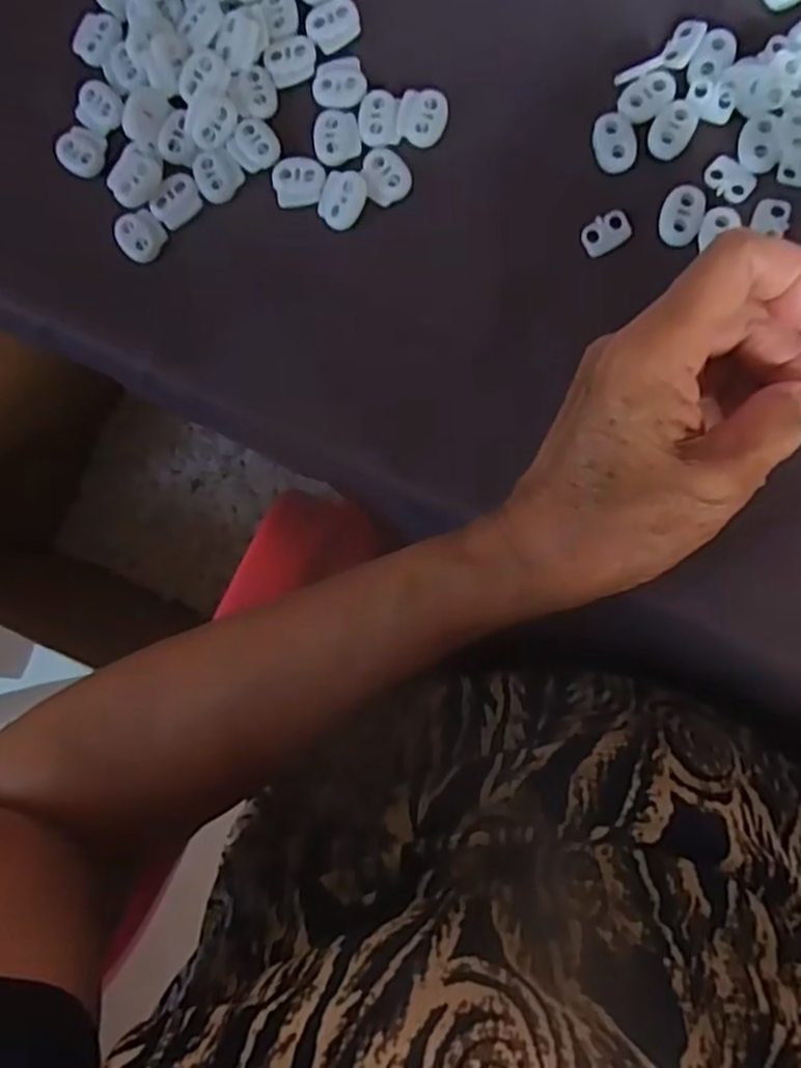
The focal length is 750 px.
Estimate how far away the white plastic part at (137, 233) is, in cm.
32.1
